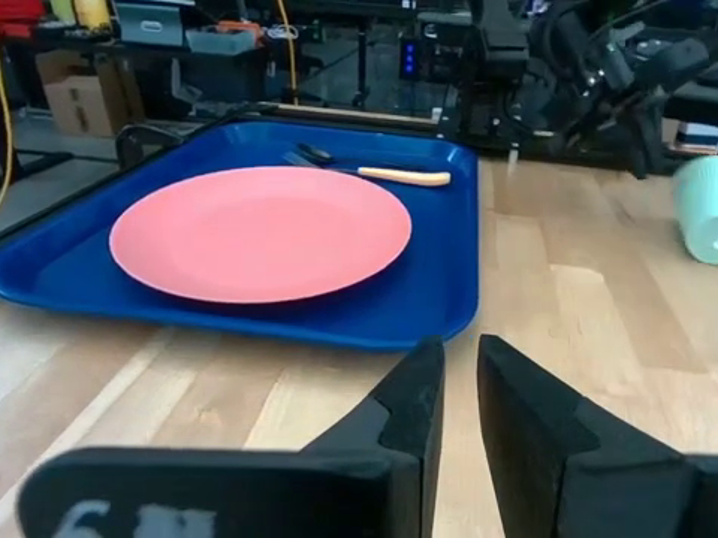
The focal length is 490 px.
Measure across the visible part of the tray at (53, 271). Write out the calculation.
True span ≈ 36.5 cm
Edges: (70, 207), (478, 253)
Span in pixels = sqrt((478 - 70)^2 + (253 - 207)^2) = 411 px
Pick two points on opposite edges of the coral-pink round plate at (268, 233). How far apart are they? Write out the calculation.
True span ≈ 24.9 cm
Edges: (111, 235), (410, 235)
Span in pixels = 410 - 111 = 299 px
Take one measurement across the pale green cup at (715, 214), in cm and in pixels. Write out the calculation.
True span ≈ 11.5 cm
Edges: (715, 156), (715, 263)
Span in pixels = 263 - 156 = 107 px
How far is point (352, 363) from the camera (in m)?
0.324
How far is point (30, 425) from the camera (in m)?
0.261
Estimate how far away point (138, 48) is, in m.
1.974
